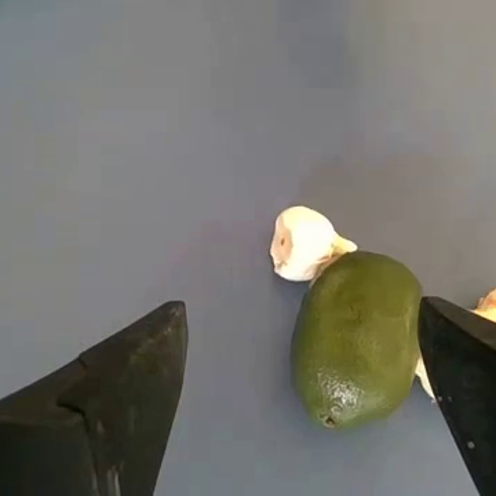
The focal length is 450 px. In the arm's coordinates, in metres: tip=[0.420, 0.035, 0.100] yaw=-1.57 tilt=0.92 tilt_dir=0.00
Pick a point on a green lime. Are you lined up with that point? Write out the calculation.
Green lime: at (354, 338)
Spot straight below the gripper: (280, 409)
Offset right in the picture ≈ 0.025 m
Offset up in the picture ≈ 0.014 m
Picture right, in the arm's axes = (cos(yaw), sin(yaw)) = (cos(-1.57), sin(-1.57)) = (0.001, -1.000)
Picture up, in the arm's axes = (-sin(yaw), cos(yaw)) = (1.000, 0.001)
Move = offset right × picture right + offset up × picture up = 0.025 × (0.001, -1.000) + 0.014 × (1.000, 0.001) = (0.014, -0.025) m
New position = tip + move = (0.420, 0.035) + (0.014, -0.025) = (0.434, 0.010) m
Length of the move = √(0.014² + (-0.025)²) = 0.029 m
Lined up (within 0.02 m)? 0.029 ≥ 0.02, so no
